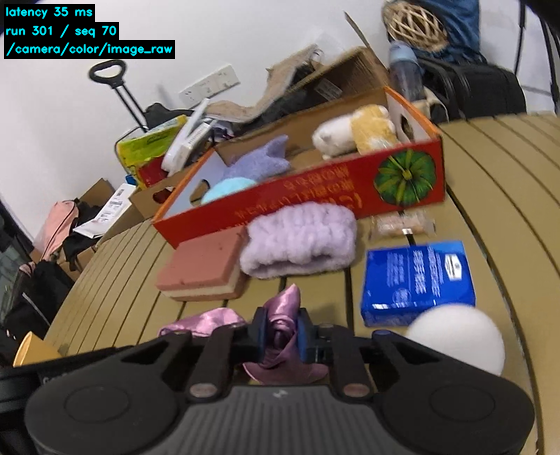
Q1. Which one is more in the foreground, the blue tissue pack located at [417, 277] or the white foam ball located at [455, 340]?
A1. the white foam ball

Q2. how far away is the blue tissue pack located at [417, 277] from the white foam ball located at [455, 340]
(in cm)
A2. approx. 5.3 cm

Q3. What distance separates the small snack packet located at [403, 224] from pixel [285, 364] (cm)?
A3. approx. 15.0 cm

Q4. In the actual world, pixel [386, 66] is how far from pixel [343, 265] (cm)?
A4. approx. 87.3 cm

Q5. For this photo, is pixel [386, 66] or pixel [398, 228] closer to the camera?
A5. pixel [398, 228]

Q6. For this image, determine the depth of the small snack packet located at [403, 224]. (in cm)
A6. approx. 20.2 cm

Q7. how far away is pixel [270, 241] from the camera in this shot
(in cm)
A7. approx. 21.7 cm

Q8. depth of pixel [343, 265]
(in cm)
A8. approx. 21.0 cm

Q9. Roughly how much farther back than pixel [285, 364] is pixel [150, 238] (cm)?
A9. approx. 34.4 cm

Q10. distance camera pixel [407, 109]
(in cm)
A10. approx. 24.4 cm

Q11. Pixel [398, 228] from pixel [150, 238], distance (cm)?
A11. approx. 44.6 cm

